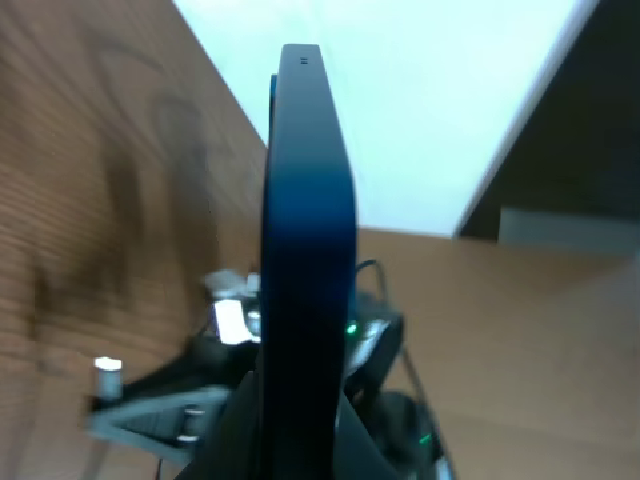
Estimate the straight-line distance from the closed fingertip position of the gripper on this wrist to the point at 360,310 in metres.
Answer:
0.240

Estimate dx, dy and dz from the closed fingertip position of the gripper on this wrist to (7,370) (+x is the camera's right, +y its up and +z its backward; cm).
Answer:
(-20.4, -5.4, -18.2)

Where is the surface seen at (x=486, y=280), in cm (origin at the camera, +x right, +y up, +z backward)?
(39.4, -9.7, -105.7)

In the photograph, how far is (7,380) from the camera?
10.96 inches

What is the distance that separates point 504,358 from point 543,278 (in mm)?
207

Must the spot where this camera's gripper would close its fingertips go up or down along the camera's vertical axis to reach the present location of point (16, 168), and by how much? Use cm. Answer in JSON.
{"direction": "up", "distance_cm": 8.0}

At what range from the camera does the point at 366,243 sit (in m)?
1.133

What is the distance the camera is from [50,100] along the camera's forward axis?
0.282 m

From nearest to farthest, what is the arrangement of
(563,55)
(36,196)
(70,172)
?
(36,196), (70,172), (563,55)

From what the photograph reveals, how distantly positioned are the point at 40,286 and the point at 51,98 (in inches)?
5.19

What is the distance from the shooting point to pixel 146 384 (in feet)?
0.905

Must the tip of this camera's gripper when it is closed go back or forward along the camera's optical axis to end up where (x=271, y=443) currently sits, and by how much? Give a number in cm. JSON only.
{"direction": "back", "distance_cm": 3.2}

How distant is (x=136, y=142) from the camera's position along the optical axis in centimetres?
38.3

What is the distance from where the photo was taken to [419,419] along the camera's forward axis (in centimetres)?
35.8

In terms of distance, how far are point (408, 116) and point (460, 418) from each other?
735 millimetres

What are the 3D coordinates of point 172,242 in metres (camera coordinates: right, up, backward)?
(-0.164, -0.002, -0.473)

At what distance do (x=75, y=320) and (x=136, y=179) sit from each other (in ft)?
0.448

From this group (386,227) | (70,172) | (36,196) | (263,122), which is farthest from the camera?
(386,227)

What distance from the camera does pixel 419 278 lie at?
1.087 meters

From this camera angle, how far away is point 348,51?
456 mm

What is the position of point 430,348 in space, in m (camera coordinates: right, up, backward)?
(0.259, -0.258, -1.043)

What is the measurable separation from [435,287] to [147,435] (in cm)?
89.3

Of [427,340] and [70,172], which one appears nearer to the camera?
[70,172]

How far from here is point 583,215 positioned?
1.053m

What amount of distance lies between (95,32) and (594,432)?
44.57 inches

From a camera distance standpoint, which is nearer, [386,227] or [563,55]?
[563,55]

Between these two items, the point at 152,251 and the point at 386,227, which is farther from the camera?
the point at 386,227
